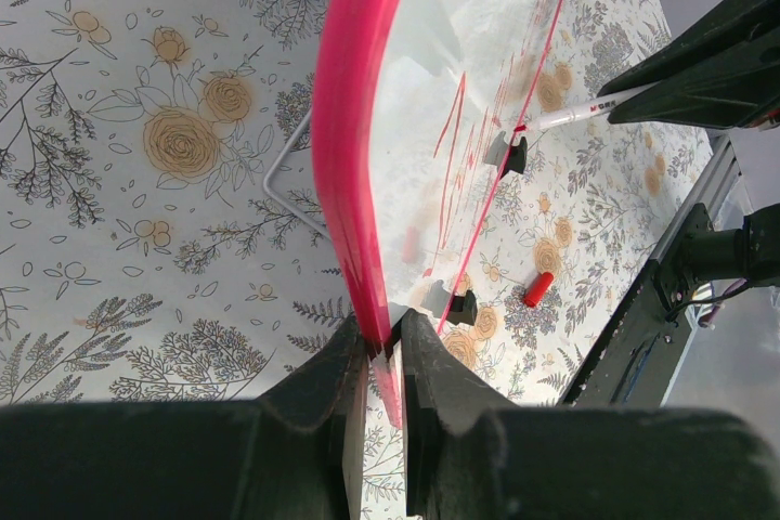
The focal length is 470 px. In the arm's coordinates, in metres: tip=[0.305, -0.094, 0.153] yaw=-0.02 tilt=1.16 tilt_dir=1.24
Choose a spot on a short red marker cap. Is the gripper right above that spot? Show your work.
Short red marker cap: at (538, 287)
Where the gripper would land: (246, 335)
Offset right in the picture ≈ 0.259 m
Offset up in the picture ≈ 0.050 m
Picture right, in the arm's axes = (cos(yaw), sin(yaw)) = (cos(-0.02), sin(-0.02)) = (1.000, -0.020)
Picture up, in the arm's axes = (-sin(yaw), cos(yaw)) = (0.020, 1.000)
Move = offset right * picture right + offset up * picture up = 0.259 * (1.000, -0.020) + 0.050 * (0.020, 1.000) = (0.260, 0.045) m
New position = tip + move = (0.305, -0.094) + (0.260, 0.045) = (0.565, -0.049) m
Length of the move = sqrt(0.260^2 + 0.045^2) = 0.264 m
Lined up (within 0.02 m)? 0.264 >= 0.02, so no
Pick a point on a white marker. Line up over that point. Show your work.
White marker: at (577, 113)
Where the gripper would land: (246, 335)
Offset right in the picture ≈ 0.148 m
Offset up in the picture ≈ 0.132 m
Picture right, in the arm's axes = (cos(yaw), sin(yaw)) = (cos(-0.02), sin(-0.02)) = (1.000, -0.020)
Picture up, in the arm's axes = (-sin(yaw), cos(yaw)) = (0.020, 1.000)
Move = offset right * picture right + offset up * picture up = 0.148 * (1.000, -0.020) + 0.132 * (0.020, 1.000) = (0.151, 0.129) m
New position = tip + move = (0.305, -0.094) + (0.151, 0.129) = (0.456, 0.035) m
Length of the move = sqrt(0.151^2 + 0.129^2) = 0.199 m
Lined up to begin with (within 0.02 m)? 0.199 >= 0.02, so no
